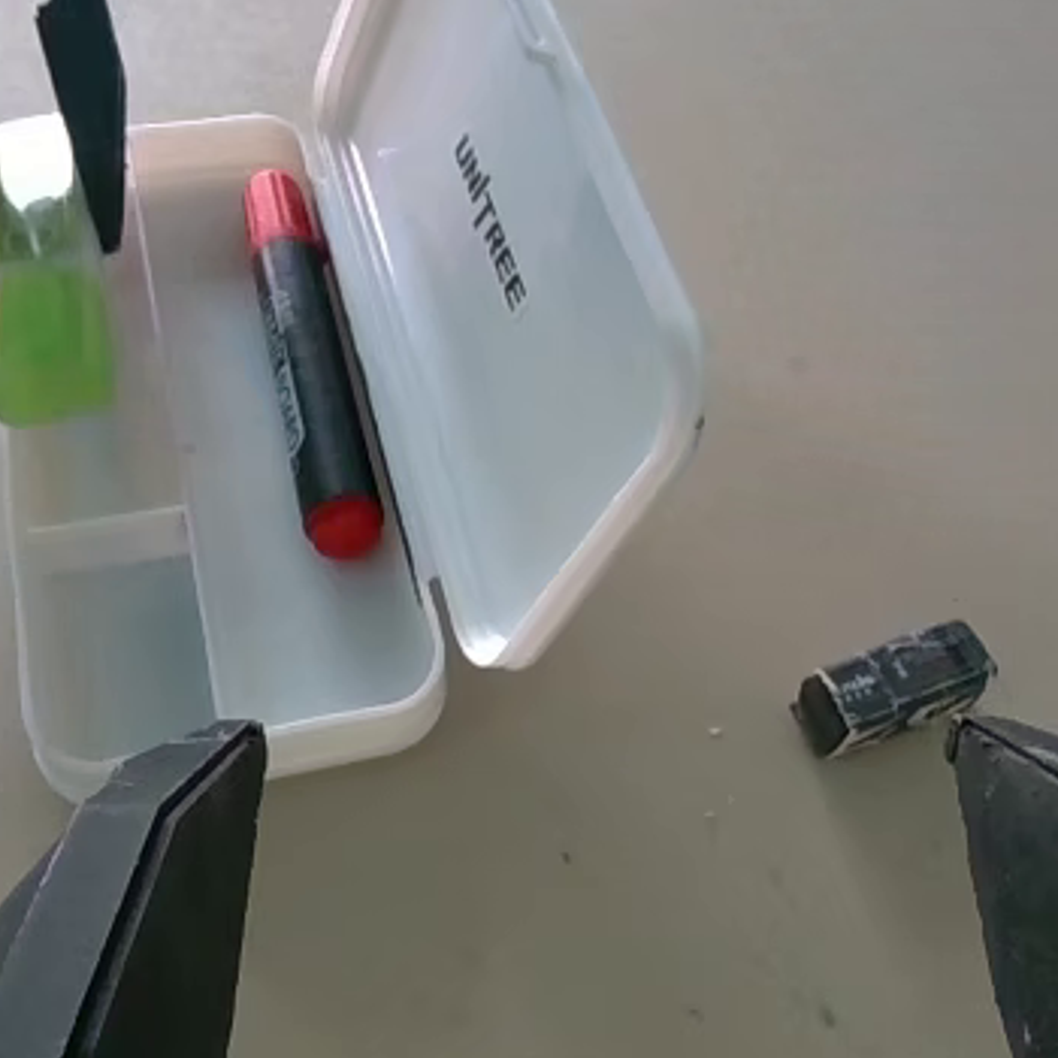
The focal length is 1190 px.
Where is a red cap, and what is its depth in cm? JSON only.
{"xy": [343, 527], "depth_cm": 26.9}
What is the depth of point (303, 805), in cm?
24.9
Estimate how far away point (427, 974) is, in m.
0.23
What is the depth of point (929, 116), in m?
0.38
